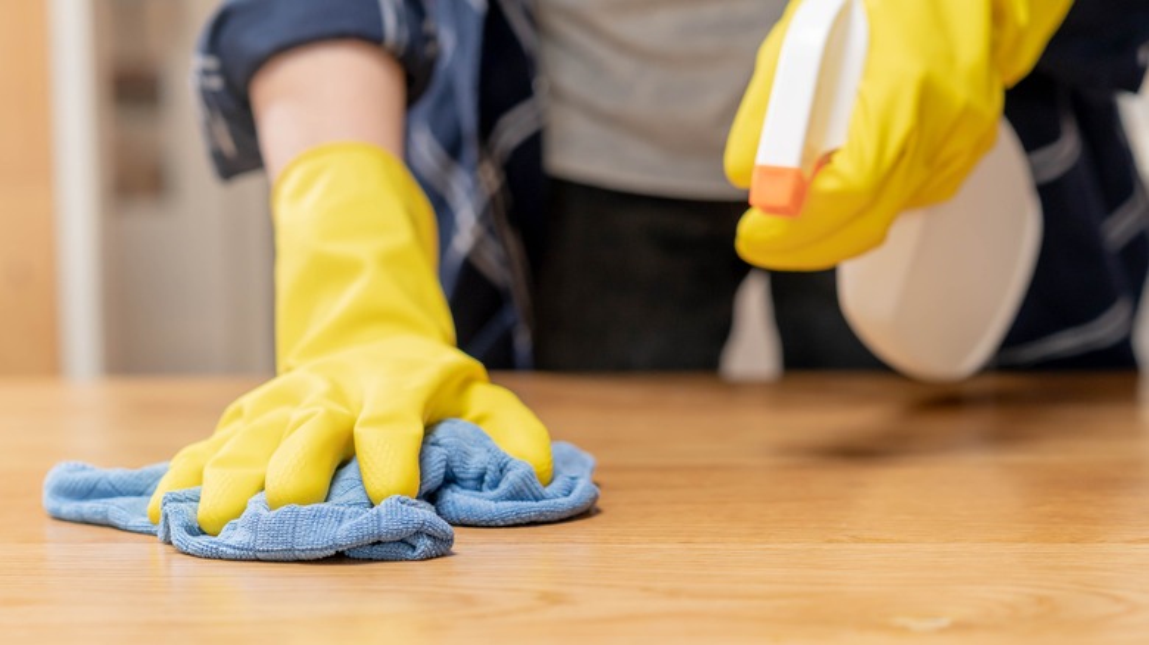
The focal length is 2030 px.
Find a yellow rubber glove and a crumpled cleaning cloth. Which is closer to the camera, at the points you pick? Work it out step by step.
Yellow rubber glove: pixel (349, 349), depth ≈ 108.5 cm
Crumpled cleaning cloth: pixel (345, 508), depth ≈ 93.3 cm
Compare the depths: 93.3 < 108.5
Closer to the camera: crumpled cleaning cloth
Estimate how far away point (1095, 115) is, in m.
1.556
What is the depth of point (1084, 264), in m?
1.583
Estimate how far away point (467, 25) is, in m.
1.553
